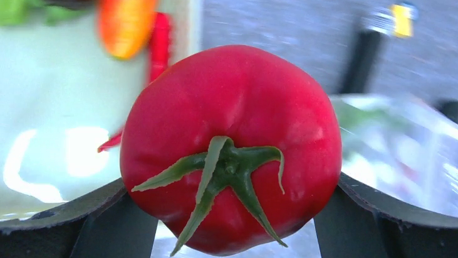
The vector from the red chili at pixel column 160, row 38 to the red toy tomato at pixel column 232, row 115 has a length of 8.8 inches.
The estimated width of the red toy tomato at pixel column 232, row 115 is 2.9 inches.
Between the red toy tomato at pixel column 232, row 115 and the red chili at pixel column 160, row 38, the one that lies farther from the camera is the red chili.
